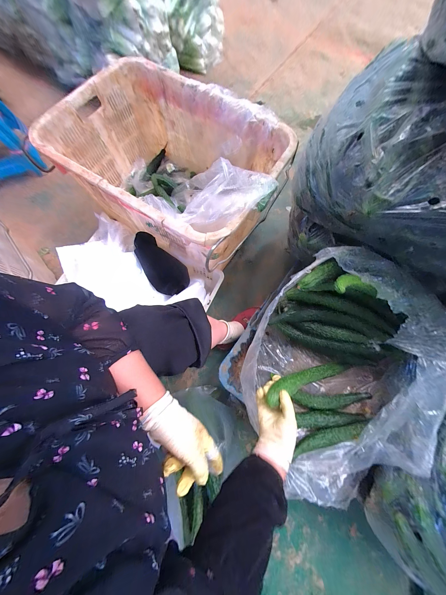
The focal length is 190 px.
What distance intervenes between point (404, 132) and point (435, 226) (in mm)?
156

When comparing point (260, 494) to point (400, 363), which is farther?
point (400, 363)

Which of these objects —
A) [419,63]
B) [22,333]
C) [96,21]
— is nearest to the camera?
[22,333]

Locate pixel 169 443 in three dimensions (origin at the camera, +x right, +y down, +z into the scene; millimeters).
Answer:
(-73, 199, 260)

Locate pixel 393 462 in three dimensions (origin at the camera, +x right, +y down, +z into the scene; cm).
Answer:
(37.8, 36.7, 42.3)

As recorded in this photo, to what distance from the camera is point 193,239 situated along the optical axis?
0.462 metres

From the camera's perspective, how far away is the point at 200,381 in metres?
0.699

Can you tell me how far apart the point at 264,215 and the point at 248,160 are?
0.258 metres

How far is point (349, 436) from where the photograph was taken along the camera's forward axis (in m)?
0.485

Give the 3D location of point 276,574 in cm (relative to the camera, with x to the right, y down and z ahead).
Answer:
(16.0, 82.5, 56.9)

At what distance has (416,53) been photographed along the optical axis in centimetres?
33.1

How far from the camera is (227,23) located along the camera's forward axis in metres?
1.090

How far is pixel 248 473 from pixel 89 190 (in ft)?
2.865

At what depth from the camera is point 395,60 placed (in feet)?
1.124

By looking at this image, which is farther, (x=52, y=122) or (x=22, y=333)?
(x=52, y=122)

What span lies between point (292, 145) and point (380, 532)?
3.323 feet

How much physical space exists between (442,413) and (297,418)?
0.941ft

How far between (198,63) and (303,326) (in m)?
1.535

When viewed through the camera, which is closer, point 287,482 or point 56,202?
point 287,482

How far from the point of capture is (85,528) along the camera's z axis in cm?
14.1

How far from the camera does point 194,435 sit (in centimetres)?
27.2

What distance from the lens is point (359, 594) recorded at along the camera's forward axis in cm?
56.4

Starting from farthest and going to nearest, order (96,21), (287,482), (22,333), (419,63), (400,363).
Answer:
(96,21) → (400,363) → (287,482) → (419,63) → (22,333)
